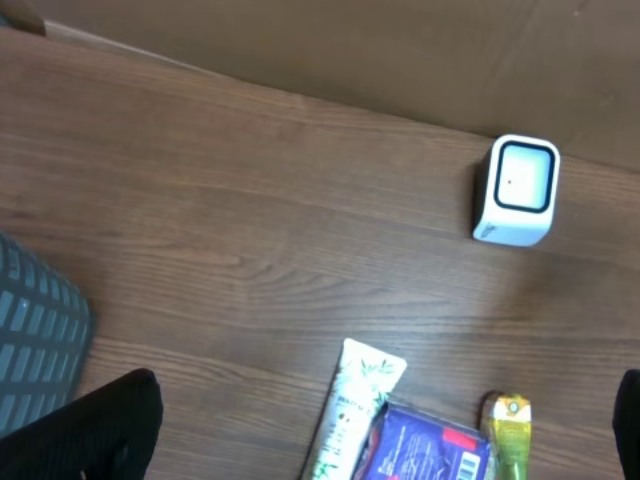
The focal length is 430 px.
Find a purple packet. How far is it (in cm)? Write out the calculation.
Position in the image: (422, 448)
Edges: (368, 441), (487, 441)
Size in the image = 487 - 368 = 119 px
Actual size ≈ 12.5 cm
Depth = focal length * actual size / size in the image = 430 * 12.5 / 119 = 45.2 cm
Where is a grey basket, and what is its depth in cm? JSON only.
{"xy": [22, 315], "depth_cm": 33.4}
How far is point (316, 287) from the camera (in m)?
0.536
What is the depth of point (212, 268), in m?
0.527
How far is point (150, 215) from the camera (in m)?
0.538
